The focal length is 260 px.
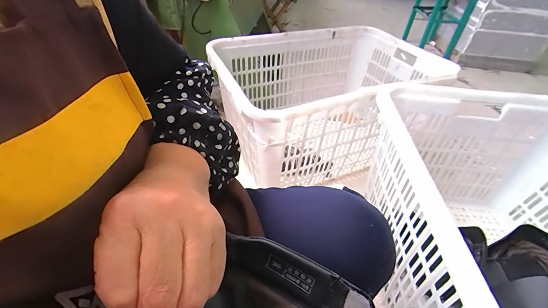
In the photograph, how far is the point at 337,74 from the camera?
117.4cm

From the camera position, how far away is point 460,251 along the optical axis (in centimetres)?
37.1

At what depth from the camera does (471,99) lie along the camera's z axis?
711 mm

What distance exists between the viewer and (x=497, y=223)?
33.72 inches

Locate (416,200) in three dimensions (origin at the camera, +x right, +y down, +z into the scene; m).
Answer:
(0.269, 0.089, 0.500)

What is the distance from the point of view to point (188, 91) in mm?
310

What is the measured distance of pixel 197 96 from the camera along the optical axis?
32.2 centimetres

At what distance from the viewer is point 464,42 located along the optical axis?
1974mm

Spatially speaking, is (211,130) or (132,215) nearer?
(132,215)

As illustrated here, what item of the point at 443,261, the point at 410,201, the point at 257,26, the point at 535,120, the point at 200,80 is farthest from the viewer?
the point at 257,26

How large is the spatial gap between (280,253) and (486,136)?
2.637ft

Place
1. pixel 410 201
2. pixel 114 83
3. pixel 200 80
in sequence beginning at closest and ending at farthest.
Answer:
1. pixel 114 83
2. pixel 200 80
3. pixel 410 201

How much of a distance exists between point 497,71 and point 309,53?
159.2cm

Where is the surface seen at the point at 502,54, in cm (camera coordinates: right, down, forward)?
(159.0, -69.4, 184.0)

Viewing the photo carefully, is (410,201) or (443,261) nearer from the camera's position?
(443,261)

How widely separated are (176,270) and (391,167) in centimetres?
58.5

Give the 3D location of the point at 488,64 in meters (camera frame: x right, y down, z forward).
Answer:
(1.468, -0.612, 1.808)

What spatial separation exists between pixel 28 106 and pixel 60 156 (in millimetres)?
28

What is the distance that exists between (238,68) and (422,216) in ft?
2.507

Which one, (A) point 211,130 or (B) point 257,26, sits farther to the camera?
(B) point 257,26

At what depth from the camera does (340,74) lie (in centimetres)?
117.7

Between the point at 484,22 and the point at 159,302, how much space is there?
2360mm

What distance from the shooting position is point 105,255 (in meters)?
0.132
